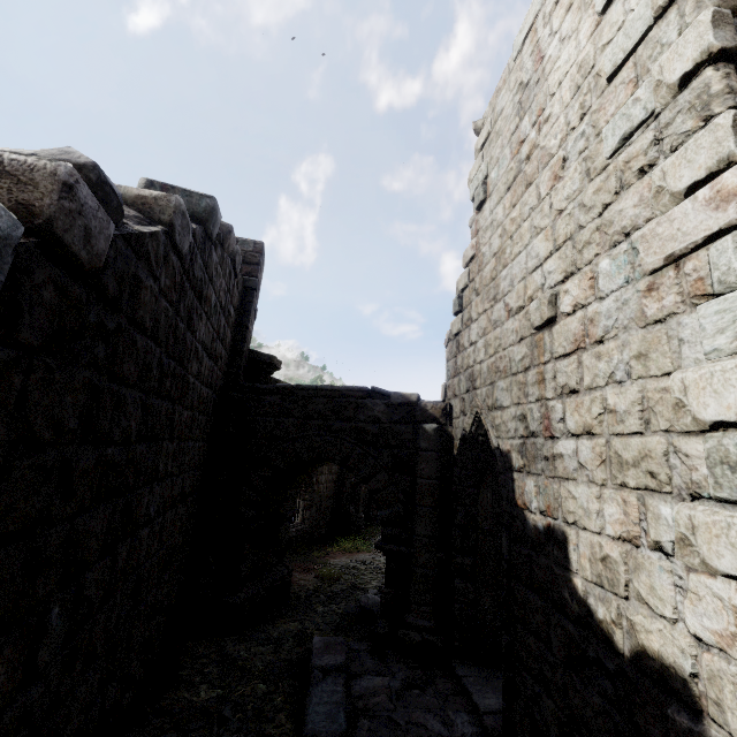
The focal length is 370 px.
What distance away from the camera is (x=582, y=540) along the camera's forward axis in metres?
3.33

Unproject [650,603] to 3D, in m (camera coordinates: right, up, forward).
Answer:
(1.98, -1.66, 2.60)

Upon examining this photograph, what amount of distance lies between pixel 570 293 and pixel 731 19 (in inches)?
83.2

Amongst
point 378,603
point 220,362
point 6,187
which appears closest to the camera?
point 6,187

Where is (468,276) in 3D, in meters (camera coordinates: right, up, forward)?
(1.91, 1.76, 7.08)

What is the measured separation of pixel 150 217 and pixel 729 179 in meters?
4.43

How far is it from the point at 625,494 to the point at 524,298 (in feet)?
8.87

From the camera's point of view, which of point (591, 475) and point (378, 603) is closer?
point (591, 475)

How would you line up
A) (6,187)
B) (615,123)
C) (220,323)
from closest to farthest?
(6,187) → (615,123) → (220,323)

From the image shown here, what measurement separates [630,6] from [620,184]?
5.48ft

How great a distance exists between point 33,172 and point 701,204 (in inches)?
151

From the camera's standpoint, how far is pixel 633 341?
9.70 feet

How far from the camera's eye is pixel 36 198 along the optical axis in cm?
173

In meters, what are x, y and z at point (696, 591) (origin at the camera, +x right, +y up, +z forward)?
(2.03, -1.38, 2.29)

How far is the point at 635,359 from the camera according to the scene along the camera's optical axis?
2.93 m

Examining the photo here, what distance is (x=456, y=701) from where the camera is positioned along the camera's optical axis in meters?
5.05

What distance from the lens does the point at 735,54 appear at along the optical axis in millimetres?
2494

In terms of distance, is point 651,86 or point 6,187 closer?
point 6,187

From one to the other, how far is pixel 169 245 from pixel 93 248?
5.03ft

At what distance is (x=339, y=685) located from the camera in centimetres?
521

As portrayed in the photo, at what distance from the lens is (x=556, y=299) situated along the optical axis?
160 inches

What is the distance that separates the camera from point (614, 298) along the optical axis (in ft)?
10.5

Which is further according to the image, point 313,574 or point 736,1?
point 313,574
